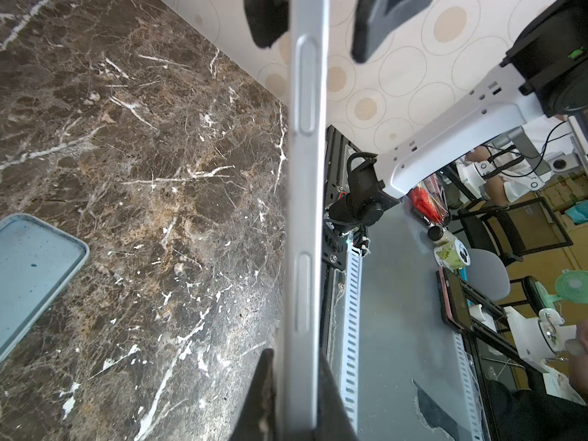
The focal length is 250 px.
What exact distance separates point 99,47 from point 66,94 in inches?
4.37

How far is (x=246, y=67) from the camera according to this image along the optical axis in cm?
63.3

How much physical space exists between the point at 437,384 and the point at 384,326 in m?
0.171

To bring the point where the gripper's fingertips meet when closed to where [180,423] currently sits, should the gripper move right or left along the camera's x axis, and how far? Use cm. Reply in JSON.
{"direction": "left", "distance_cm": 11.5}

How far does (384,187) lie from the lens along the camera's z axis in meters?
0.389

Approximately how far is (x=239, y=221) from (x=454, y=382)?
0.577 meters

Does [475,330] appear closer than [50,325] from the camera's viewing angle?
No

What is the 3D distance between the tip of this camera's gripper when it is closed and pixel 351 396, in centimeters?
36.1

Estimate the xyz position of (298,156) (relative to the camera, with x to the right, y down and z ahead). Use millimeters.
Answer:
(1, -13, 53)

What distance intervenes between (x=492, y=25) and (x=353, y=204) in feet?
1.468

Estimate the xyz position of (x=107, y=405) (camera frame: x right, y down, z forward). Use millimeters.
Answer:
(-173, 160, 226)

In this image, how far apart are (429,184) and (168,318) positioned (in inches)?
33.91

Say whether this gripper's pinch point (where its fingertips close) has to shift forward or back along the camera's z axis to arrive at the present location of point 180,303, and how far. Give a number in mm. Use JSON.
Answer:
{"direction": "forward", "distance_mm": 203}

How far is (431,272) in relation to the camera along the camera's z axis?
0.698 meters

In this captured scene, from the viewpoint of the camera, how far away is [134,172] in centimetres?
32.9

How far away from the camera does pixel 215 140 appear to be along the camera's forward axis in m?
0.437

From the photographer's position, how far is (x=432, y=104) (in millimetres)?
625

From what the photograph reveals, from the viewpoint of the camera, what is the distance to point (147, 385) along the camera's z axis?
0.249m

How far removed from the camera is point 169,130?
15.23 inches

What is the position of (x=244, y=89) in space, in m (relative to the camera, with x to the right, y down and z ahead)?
(-0.110, -0.269, 0.543)

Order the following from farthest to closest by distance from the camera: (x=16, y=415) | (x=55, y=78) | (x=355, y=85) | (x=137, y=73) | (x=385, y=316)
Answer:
(x=355, y=85)
(x=385, y=316)
(x=137, y=73)
(x=55, y=78)
(x=16, y=415)

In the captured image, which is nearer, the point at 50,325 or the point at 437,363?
the point at 50,325

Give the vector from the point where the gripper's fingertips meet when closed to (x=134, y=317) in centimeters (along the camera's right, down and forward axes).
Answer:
(-17.1, 4.7, 17.1)

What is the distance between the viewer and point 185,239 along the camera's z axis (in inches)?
13.07

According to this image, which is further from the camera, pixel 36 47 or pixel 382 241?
pixel 382 241

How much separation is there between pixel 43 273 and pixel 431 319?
2.304 ft

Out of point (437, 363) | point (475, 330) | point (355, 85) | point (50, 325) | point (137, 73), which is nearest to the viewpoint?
point (50, 325)
